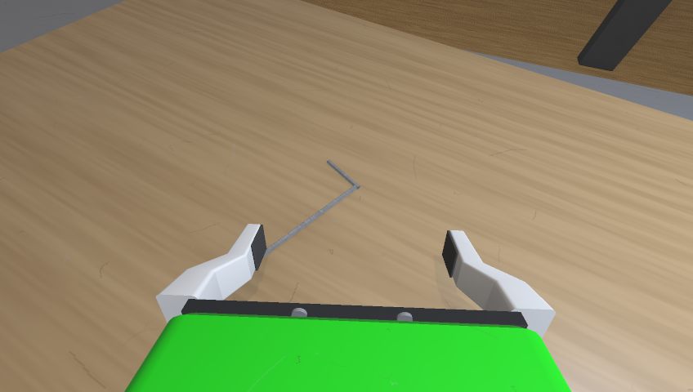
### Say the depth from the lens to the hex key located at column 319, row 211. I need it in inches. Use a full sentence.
The hex key located at column 319, row 211 is at a depth of 7in.

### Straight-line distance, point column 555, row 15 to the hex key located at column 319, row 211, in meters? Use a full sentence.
Measured point to point, point column 555, row 15 and the hex key located at column 319, row 211 are 2.26m apart.

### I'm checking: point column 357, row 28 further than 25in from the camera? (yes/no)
No.

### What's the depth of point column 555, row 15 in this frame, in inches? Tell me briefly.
Point column 555, row 15 is at a depth of 69in.

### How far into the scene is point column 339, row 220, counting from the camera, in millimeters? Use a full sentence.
The camera sees point column 339, row 220 at a depth of 172mm.

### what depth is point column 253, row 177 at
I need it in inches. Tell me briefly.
The depth of point column 253, row 177 is 7in.

